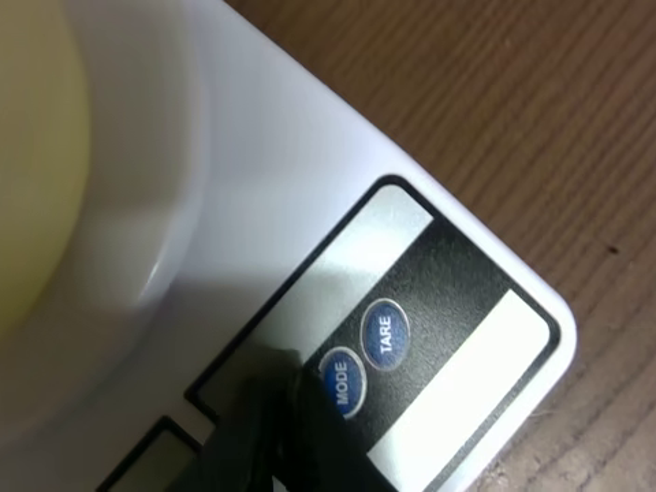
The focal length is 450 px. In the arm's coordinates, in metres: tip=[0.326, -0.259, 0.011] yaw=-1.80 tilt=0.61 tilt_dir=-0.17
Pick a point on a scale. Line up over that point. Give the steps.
Scale: pixel (325, 260)
Going straight down, the gripper lands at: (280, 402)
Error right in the image ~ 0.009 m
Error up in the image ~ 0.031 m
Image right, in the arm's axes = (cos(yaw), sin(yaw)) = (cos(-1.80), sin(-1.80)) = (-0.227, -0.974)
Image up, in the arm's axes = (-sin(yaw), cos(yaw)) = (0.974, -0.227)
Move = error right * image right + error up * image up = 0.009 * (-0.227, -0.974) + 0.031 * (0.974, -0.227) = (0.028, -0.016) m
New position = tip + move = (0.326, -0.259) + (0.028, -0.016) = (0.354, -0.275) m
Length of the move = sqrt(0.028**2 + (-0.016)**2) = 0.032 m
Lined up already (within 0.02 m)? 0.032 >= 0.02, so no
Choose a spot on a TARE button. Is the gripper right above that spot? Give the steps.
TARE button: pixel (386, 336)
Going straight down, the gripper lands at: (280, 402)
Error right in the image ~ 0.023 m
Error up in the image ~ 0.015 m
Image right, in the arm's axes = (cos(yaw), sin(yaw)) = (cos(-1.80), sin(-1.80)) = (-0.227, -0.974)
Image up, in the arm's axes = (-sin(yaw), cos(yaw)) = (0.974, -0.227)
Move = error right * image right + error up * image up = 0.023 * (-0.227, -0.974) + 0.015 * (0.974, -0.227) = (0.009, -0.026) m
New position = tip + move = (0.326, -0.259) + (0.009, -0.026) = (0.335, -0.285) m
Length of the move = sqrt(0.009**2 + (-0.026)**2) = 0.028 m
Lined up (within 0.02 m)? 0.028 >= 0.02, so no
